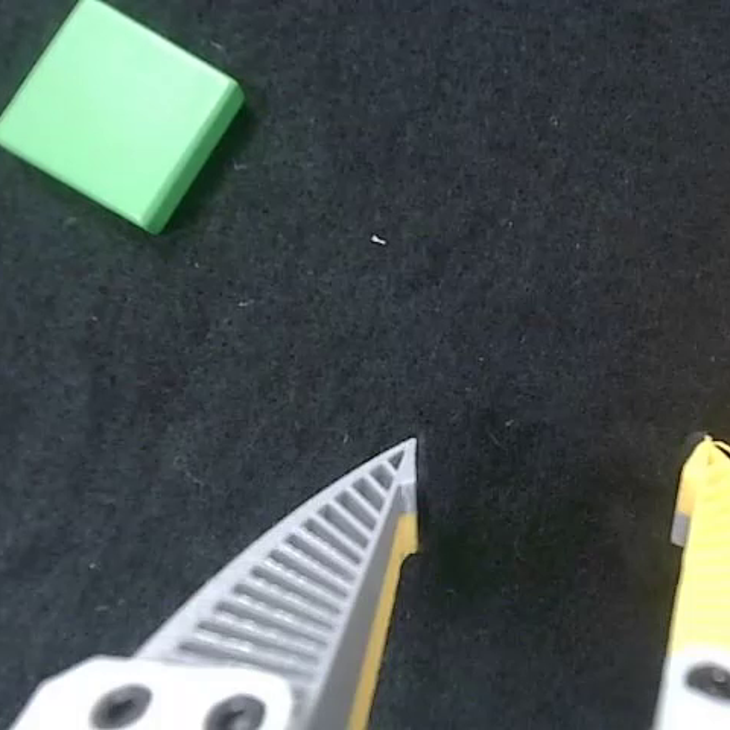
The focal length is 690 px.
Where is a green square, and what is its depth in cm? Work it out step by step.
Position in the image: (119, 108)
Edge pixels: (35, 63), (205, 165)
Apparent span = sqrt((205 - 35)^2 + (165 - 63)^2) = 198 px
Physical span: about 3.9 cm
Depth = focal length * physical span / apparent span = 690 * 3.9 / 198 = 13.6 cm
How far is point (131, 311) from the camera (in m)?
0.14
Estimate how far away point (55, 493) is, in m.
0.14
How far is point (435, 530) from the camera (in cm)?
14.5
